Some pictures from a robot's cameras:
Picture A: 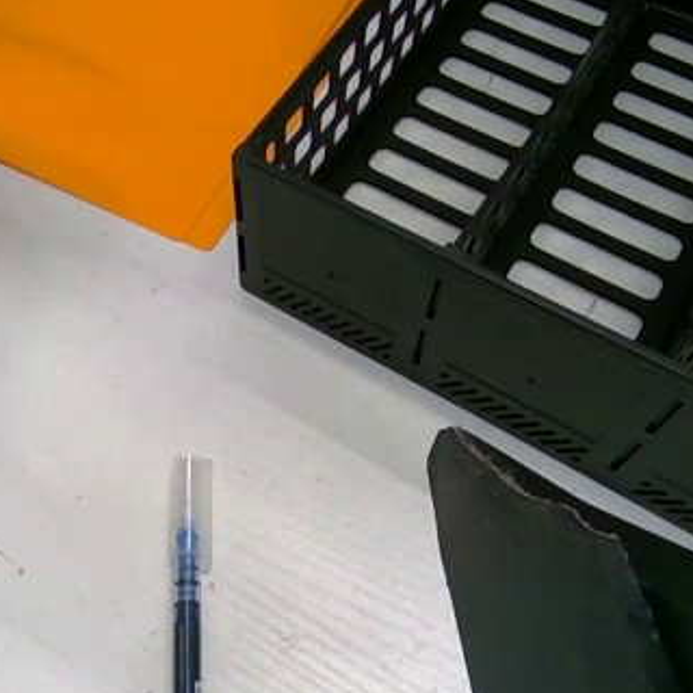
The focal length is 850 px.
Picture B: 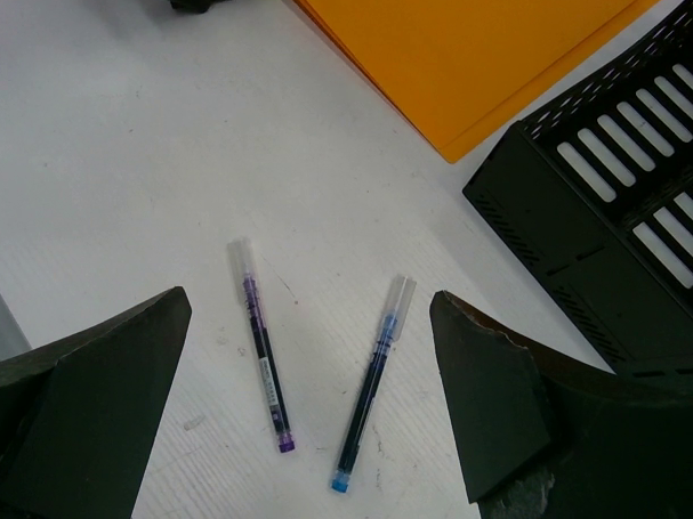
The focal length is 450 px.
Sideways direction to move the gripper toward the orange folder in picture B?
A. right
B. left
A. right
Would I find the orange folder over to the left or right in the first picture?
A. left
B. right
A. left
